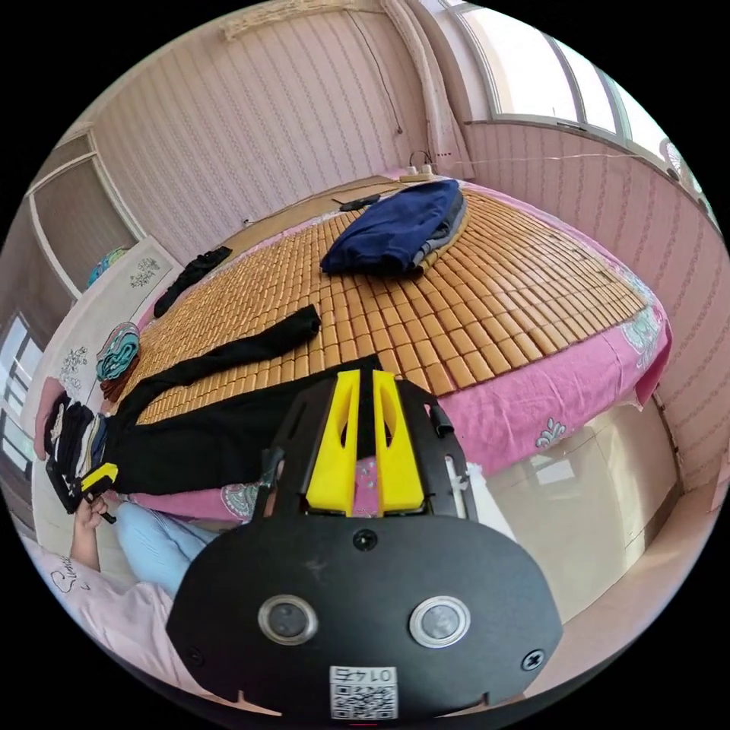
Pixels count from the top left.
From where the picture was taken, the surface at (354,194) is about 90.1 centimeters away.
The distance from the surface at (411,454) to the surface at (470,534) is 3.4 centimeters.
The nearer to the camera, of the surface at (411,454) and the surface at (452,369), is the surface at (411,454).
